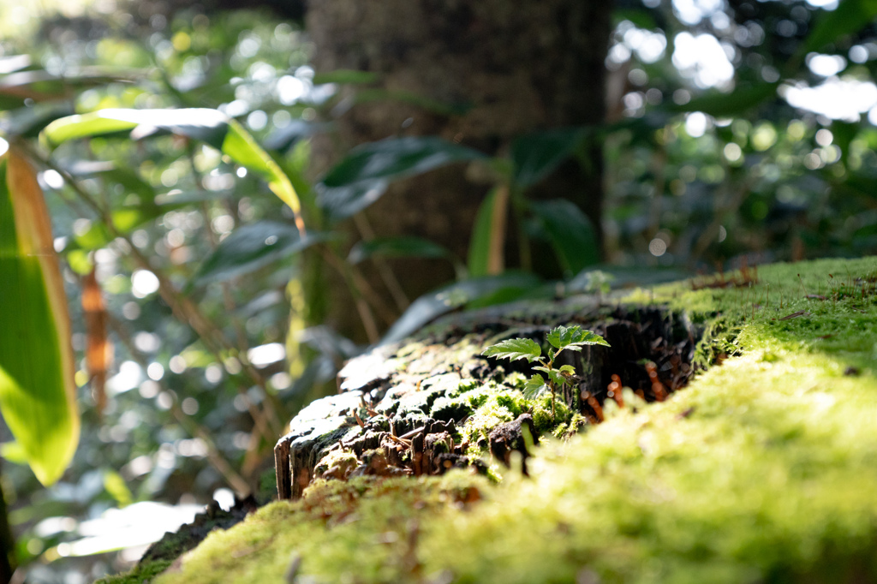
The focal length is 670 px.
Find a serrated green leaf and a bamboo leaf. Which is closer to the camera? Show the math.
Serrated green leaf: pixel (573, 337), depth ≈ 25.3 cm
Bamboo leaf: pixel (183, 126), depth ≈ 35.9 cm
Depths: 25.3 < 35.9
Answer: serrated green leaf
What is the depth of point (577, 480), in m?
0.175
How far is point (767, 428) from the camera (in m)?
0.181
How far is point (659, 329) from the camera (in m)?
0.318
